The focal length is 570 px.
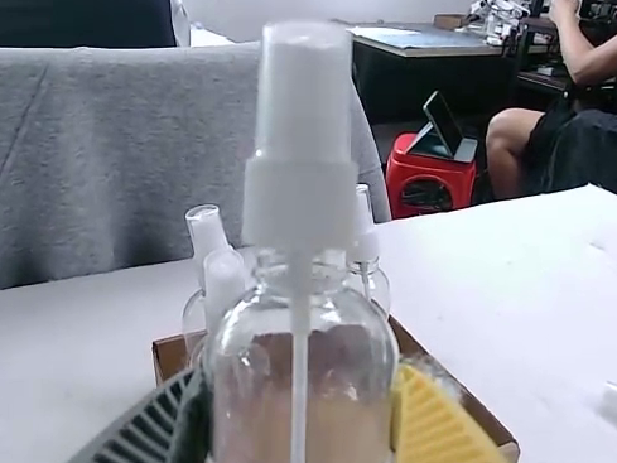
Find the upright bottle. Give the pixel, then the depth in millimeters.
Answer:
(300,428), 108 millimeters

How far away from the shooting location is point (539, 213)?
0.654m

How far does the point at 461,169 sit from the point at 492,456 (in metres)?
1.601

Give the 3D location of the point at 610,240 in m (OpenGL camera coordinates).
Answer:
(0.307, -0.010, -0.601)

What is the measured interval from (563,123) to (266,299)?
148.6cm

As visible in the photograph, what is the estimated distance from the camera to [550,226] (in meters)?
0.626

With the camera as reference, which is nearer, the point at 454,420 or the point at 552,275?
the point at 454,420

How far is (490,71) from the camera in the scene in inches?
76.32

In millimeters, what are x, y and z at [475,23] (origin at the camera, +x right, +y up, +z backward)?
(574, 719, -2053)

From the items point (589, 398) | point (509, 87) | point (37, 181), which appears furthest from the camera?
point (509, 87)

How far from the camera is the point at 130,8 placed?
2.770ft

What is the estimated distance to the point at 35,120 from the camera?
1.449 feet

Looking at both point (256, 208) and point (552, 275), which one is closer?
point (256, 208)

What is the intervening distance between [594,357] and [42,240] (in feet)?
1.512

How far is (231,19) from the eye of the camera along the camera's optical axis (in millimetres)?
2169

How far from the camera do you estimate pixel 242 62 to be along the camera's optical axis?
49.7cm

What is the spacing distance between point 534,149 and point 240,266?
1.387 meters

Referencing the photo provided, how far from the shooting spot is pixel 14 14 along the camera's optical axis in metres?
0.780
